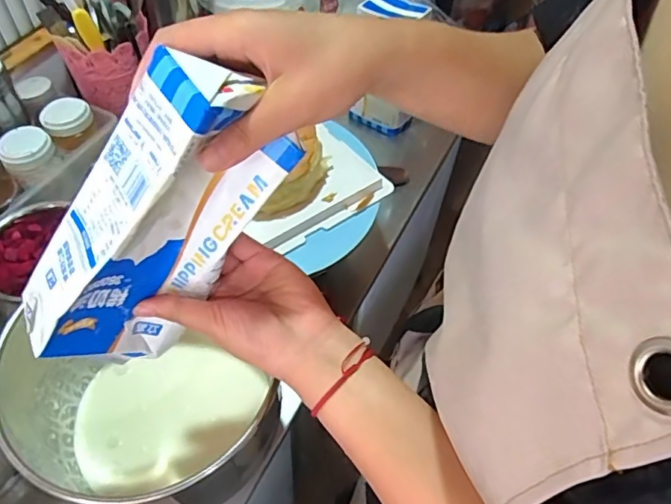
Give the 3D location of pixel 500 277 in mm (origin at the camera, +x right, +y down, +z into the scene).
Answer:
(75, 12, 253)

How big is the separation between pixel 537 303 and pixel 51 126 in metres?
0.740

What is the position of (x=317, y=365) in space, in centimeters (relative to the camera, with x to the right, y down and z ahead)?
(-1.3, 7.5, 34.9)

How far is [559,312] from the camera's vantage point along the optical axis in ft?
0.677

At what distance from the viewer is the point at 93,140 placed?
0.767m

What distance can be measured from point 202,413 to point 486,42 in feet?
1.389

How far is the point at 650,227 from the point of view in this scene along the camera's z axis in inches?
6.95

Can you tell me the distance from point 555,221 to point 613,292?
0.048m

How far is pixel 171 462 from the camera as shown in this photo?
0.505 metres

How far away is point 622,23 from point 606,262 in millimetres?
93

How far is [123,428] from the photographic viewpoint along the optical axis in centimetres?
51.9

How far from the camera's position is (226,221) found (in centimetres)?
33.6

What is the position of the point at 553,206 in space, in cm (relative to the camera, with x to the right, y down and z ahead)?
(9.0, -1.9, 23.1)

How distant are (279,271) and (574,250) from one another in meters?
0.217

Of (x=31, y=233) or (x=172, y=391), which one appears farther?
(x=31, y=233)

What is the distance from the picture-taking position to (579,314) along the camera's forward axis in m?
0.198

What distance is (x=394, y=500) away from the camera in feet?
1.024

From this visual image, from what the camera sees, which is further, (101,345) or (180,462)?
(180,462)

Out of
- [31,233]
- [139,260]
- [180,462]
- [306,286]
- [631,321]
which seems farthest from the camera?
[31,233]

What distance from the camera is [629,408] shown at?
17.3 cm

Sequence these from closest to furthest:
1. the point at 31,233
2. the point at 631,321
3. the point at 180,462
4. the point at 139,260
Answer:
the point at 631,321
the point at 139,260
the point at 180,462
the point at 31,233

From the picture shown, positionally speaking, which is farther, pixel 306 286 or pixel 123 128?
pixel 306 286

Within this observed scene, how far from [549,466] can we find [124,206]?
24.3 centimetres
